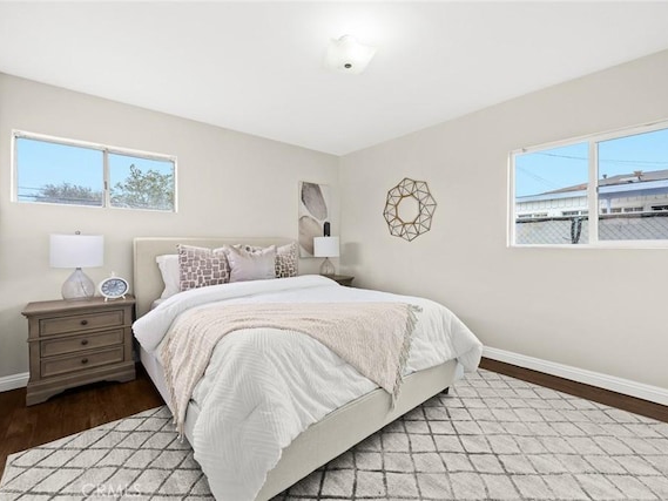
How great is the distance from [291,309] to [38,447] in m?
1.53

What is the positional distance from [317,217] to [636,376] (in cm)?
351

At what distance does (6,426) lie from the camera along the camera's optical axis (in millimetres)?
1965

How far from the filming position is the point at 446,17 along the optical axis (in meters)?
1.89

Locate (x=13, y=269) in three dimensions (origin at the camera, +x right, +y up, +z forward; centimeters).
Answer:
(-247, -14, 251)

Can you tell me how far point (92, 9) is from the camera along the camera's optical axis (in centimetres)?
183

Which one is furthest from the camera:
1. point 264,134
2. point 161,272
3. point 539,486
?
point 264,134

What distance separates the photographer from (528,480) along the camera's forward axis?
1.50 meters

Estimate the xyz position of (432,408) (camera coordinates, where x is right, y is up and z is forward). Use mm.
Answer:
(663, -1063, 2158)

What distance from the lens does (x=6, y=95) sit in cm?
247

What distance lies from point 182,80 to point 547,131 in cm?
306

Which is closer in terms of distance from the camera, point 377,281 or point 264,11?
point 264,11

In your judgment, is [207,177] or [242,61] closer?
[242,61]

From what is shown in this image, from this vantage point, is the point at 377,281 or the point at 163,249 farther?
the point at 377,281

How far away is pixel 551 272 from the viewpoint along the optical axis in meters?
2.73

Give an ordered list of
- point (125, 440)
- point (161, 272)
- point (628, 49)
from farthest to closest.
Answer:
point (161, 272) → point (628, 49) → point (125, 440)

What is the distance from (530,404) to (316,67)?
285cm

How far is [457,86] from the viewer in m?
2.70

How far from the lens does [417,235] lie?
373 cm

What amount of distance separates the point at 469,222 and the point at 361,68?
185 centimetres

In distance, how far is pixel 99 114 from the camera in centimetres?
285

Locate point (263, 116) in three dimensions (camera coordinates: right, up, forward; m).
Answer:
(-0.72, 1.37, 3.31)

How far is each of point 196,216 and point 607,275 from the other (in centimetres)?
370
